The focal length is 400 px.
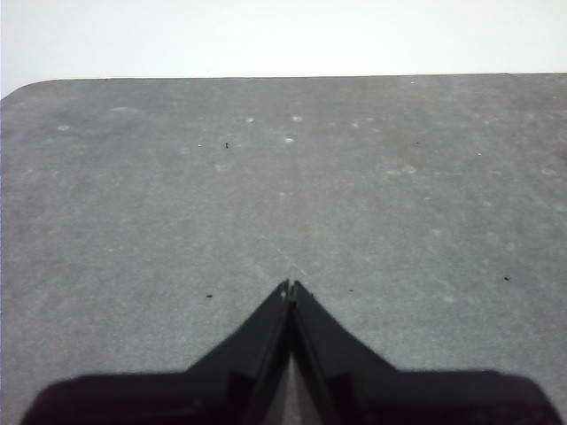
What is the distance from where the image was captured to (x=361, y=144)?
1.614ft

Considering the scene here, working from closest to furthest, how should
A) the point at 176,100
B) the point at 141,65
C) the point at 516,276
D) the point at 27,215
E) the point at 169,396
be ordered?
the point at 169,396 → the point at 516,276 → the point at 27,215 → the point at 176,100 → the point at 141,65

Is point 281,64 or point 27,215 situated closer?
point 27,215

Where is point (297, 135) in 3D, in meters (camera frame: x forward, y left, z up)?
(0.516, -0.009, 0.101)

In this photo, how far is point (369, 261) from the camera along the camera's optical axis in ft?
1.029

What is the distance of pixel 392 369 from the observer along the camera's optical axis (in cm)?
7.9

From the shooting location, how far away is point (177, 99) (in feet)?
2.031

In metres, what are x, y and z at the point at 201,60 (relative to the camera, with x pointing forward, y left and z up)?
(0.695, 0.153, 0.263)

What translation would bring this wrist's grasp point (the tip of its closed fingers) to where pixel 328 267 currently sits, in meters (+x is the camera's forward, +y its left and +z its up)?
(0.175, -0.029, -0.015)

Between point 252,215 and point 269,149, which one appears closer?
point 252,215

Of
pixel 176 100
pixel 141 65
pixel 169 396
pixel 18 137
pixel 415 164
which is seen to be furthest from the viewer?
pixel 141 65

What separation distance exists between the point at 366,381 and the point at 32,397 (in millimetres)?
236

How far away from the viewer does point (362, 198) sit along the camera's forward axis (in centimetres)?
39.0

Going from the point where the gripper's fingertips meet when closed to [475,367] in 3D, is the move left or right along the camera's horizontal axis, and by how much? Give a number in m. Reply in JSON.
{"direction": "right", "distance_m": 0.109}

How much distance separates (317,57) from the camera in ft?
2.335

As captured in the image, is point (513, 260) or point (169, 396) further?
point (513, 260)

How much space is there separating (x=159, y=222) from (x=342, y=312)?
7.11 inches

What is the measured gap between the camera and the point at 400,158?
461 mm

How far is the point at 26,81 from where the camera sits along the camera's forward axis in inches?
27.02

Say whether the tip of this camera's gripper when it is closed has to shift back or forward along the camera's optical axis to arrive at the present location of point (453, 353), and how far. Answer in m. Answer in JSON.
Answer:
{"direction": "forward", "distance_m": 0.113}

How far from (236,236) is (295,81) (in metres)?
0.450

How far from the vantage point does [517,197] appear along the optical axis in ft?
1.298

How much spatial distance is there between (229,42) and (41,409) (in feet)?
2.326

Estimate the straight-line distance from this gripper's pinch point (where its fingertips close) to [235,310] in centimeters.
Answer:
14.9

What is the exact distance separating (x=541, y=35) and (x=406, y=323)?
71.5 cm

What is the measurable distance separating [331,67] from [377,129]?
9.77 inches

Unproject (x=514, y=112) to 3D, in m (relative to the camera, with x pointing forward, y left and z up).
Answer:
(0.589, -0.326, 0.148)
